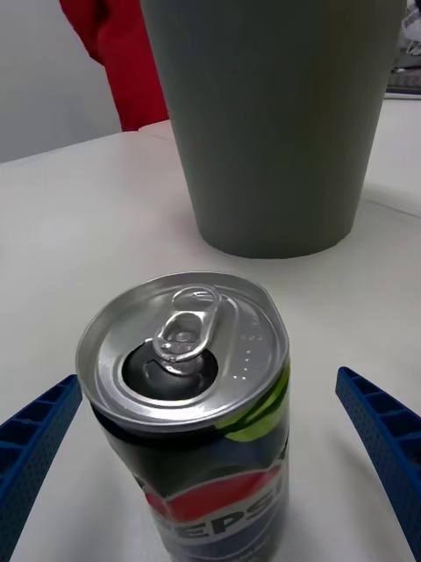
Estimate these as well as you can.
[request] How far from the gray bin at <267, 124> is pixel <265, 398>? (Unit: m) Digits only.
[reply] 0.206
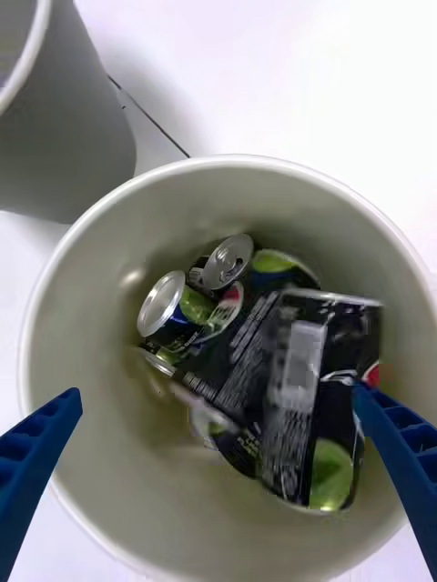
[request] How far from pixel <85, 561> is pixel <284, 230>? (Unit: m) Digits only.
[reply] 0.417
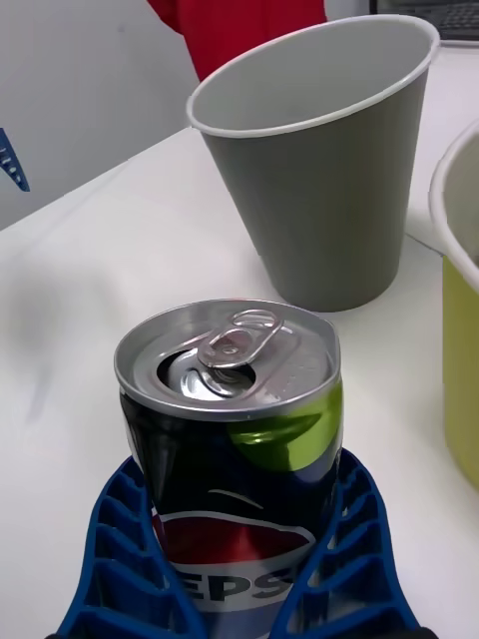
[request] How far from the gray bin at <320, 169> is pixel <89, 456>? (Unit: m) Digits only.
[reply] 0.350
